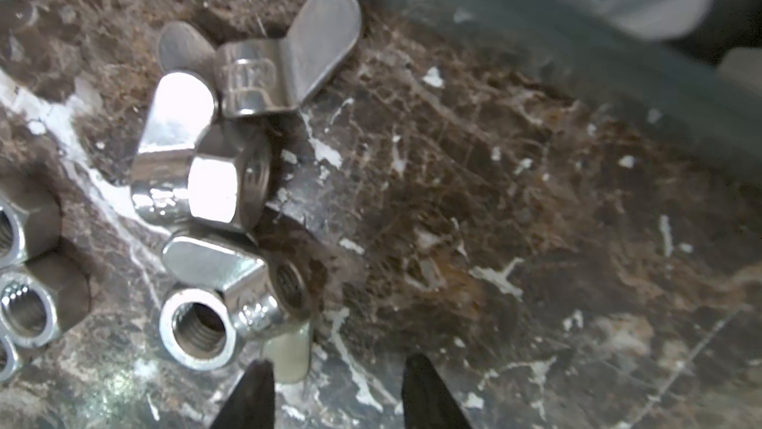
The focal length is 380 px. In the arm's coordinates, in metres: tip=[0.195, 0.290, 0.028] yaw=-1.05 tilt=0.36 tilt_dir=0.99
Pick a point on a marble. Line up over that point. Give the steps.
Marble: pixel (638, 328)
Where the gripper would land: (345, 335)
Error right in the picture ≈ 0.078 m
Error up in the picture ≈ 0.008 m
Picture right, in the arm's axes = (cos(yaw), sin(yaw)) = (cos(-1.05), sin(-1.05)) = (0.498, -0.867)
Picture up, in the arm's axes = (-sin(yaw), cos(yaw)) = (0.867, 0.498)
Move = error right × picture right + error up × picture up = 0.078 × (0.498, -0.867) + 0.008 × (0.867, 0.498) = (0.046, -0.064) m
Target = tip + move = (0.195, 0.290) + (0.046, -0.064) = (0.241, 0.226) m
Distance to move = √(0.046² + (-0.064)²) = 0.079 m
Lined up before the move (within 0.02 m)? 0.079 ≥ 0.02, so no
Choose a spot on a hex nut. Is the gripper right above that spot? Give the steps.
Hex nut: pixel (230, 163)
Where the gripper would land: (345, 335)
Error right in the picture ≈ -0.022 m
Error up in the picture ≈ 0.052 m
Picture right, in the arm's axes = (cos(yaw), sin(yaw)) = (cos(-1.05), sin(-1.05)) = (0.498, -0.867)
Picture up, in the arm's axes = (-sin(yaw), cos(yaw)) = (0.867, 0.498)
Move = error right × picture right + error up × picture up = -0.022 × (0.498, -0.867) + 0.052 × (0.867, 0.498) = (0.034, 0.045) m
Target = tip + move = (0.195, 0.290) + (0.034, 0.045) = (0.229, 0.335) m
Distance to move = √(0.034² + 0.045²) = 0.056 m
Lined up (within 0.02 m)? 0.056 ≥ 0.02, so no
